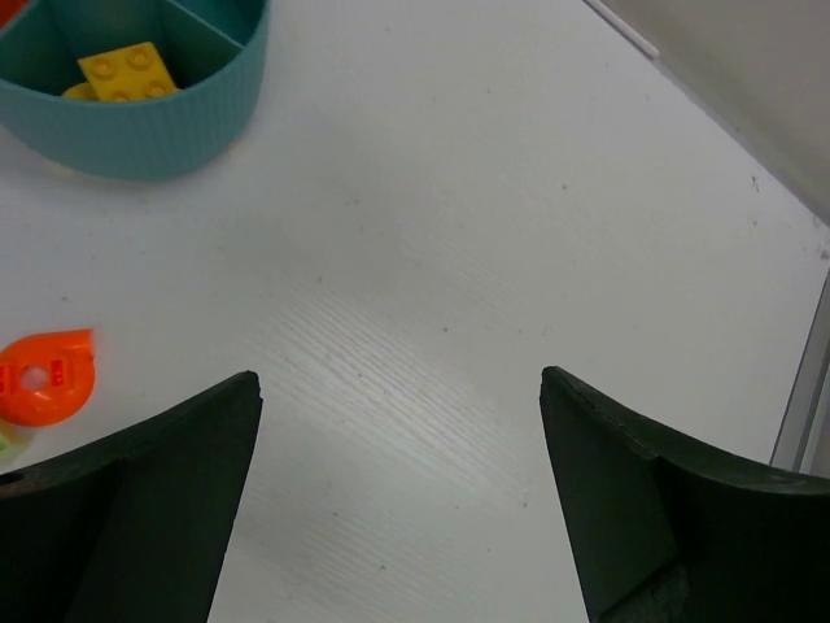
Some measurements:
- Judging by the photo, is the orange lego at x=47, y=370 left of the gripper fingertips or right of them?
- left
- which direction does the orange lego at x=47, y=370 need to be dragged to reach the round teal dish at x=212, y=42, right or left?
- right
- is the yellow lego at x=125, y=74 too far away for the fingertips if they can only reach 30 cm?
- no
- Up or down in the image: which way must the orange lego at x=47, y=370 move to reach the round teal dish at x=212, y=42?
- up
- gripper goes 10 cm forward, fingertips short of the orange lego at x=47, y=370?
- no
